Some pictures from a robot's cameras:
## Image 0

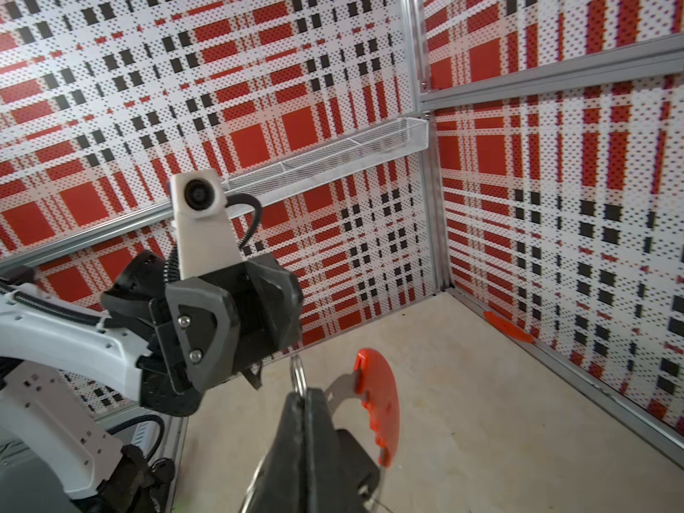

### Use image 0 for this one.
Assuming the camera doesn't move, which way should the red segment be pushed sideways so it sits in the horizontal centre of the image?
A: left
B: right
B

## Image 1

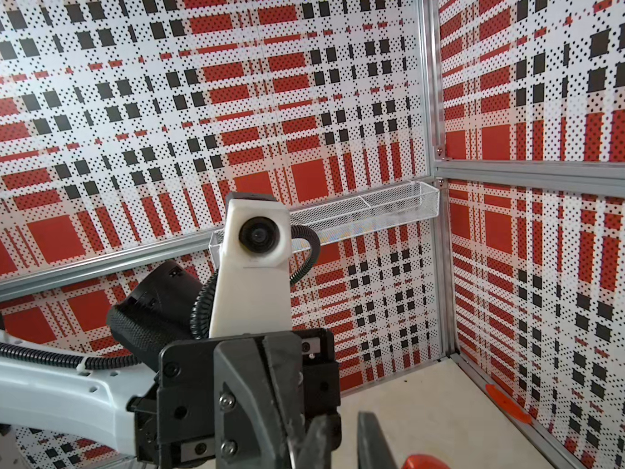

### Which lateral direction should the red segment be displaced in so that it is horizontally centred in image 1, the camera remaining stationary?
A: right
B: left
A

